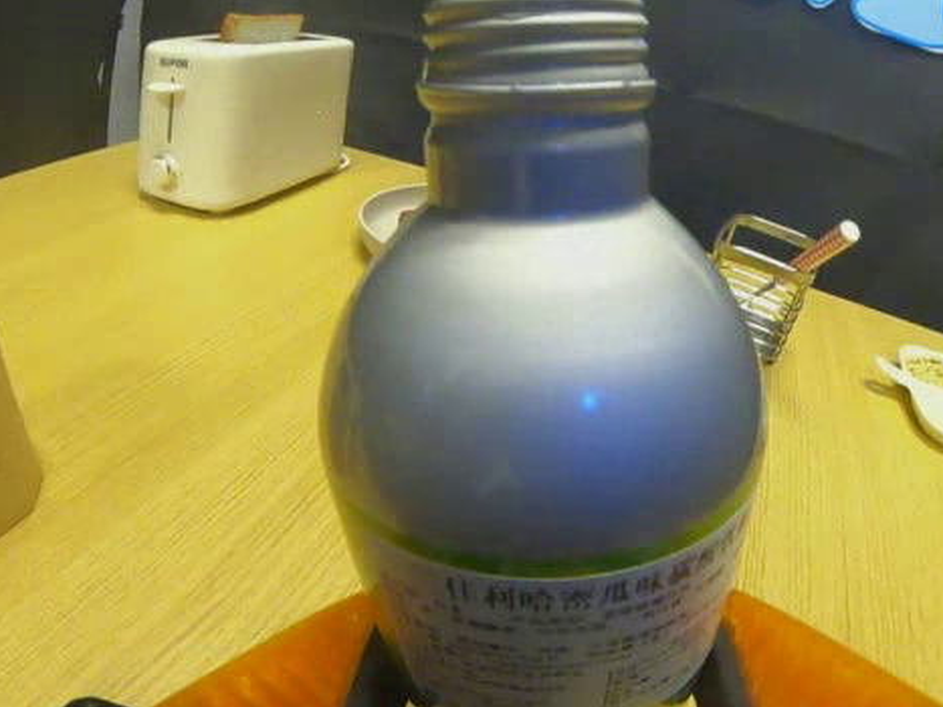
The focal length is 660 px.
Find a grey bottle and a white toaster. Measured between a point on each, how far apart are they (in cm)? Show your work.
Grey bottle: pixel (546, 392), depth ≈ 7.2 cm
White toaster: pixel (241, 99), depth ≈ 49.9 cm
Difference across the image ≈ 36.7 cm
Depth difference = 49.9 − 7.2 = 42.7 cm
Total distance = √(difference across the image² + depth difference²) = √(36.7² + 42.7²) = 56.3 cm
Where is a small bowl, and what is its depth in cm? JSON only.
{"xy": [392, 200], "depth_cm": 58.2}
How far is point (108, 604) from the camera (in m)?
0.20
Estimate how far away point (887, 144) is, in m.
0.65
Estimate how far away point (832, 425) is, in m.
0.41
